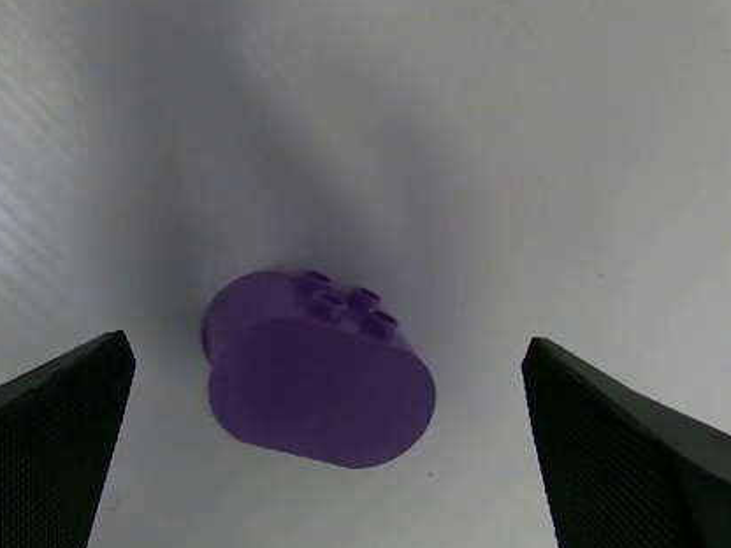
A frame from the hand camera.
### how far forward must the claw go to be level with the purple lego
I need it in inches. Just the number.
0.4

